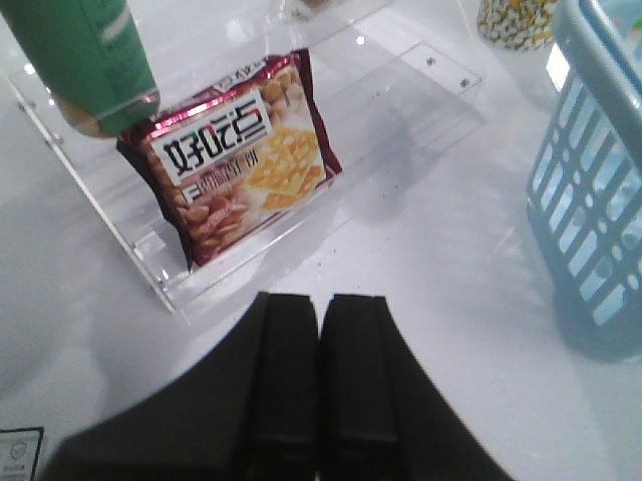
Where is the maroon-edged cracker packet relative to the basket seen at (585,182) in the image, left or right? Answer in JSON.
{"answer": "left"}
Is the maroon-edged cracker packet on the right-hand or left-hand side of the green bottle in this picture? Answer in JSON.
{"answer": "right"}
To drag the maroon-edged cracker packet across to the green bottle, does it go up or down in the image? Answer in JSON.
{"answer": "up"}
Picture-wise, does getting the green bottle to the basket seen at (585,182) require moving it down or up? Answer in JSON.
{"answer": "down"}
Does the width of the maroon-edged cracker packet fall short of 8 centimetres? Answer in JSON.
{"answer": false}
